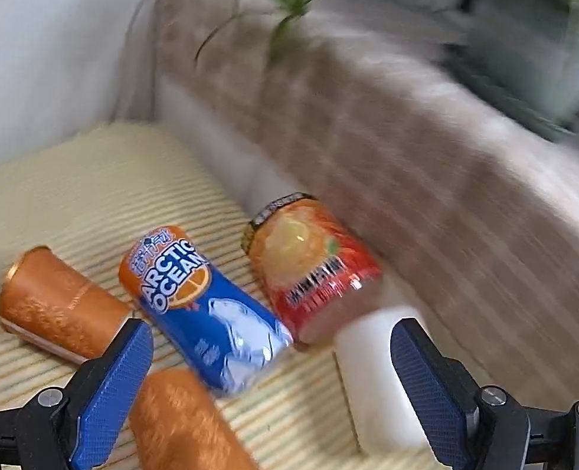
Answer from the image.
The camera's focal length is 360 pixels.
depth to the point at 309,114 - 0.279 meters
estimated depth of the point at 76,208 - 0.316 meters
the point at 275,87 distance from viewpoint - 0.294 meters
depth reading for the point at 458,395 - 0.074 meters
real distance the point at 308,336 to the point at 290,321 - 0.022 meters
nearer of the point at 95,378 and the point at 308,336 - The point at 95,378
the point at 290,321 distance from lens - 0.248 meters
